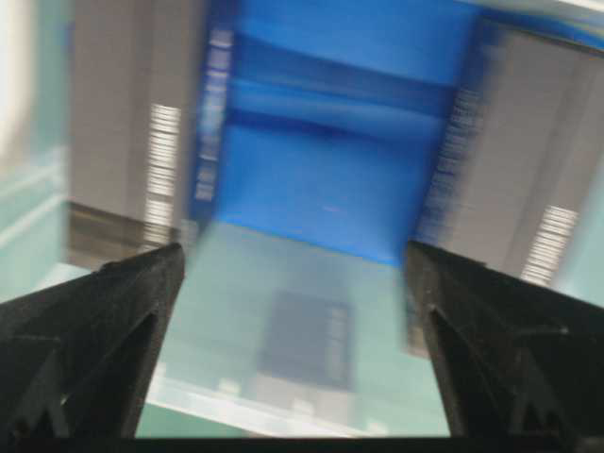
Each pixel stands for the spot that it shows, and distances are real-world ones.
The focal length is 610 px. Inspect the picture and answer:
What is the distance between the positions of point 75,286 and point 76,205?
157mm

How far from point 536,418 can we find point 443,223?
0.169 metres

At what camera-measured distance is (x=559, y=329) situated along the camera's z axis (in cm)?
9.2

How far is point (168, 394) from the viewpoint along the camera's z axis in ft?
0.827

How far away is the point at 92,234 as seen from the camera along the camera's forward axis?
26.7cm

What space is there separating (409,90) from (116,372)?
23.5cm

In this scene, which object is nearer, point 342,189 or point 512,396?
point 512,396

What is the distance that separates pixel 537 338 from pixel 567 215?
6.60 inches

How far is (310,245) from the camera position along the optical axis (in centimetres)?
35.8

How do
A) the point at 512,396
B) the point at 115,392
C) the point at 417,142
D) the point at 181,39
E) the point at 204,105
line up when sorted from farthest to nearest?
the point at 417,142
the point at 204,105
the point at 181,39
the point at 115,392
the point at 512,396

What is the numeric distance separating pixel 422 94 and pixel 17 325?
10.17 inches

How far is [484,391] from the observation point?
121 millimetres

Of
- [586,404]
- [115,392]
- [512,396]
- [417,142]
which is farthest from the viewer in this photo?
[417,142]

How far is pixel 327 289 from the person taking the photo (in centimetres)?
33.0

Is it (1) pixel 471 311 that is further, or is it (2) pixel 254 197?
(2) pixel 254 197

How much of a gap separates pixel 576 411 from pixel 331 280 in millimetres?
259

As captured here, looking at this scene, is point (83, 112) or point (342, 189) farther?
point (342, 189)

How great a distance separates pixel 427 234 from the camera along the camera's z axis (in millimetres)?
286

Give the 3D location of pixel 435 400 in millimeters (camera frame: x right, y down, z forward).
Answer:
(62, 75, 276)

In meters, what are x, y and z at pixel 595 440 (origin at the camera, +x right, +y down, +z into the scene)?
(0.037, 0.026, 0.077)

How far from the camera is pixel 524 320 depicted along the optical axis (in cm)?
9.7

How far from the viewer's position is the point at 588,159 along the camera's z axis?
0.232 m

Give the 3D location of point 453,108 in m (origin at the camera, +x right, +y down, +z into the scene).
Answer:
(0.074, -0.061, 0.293)
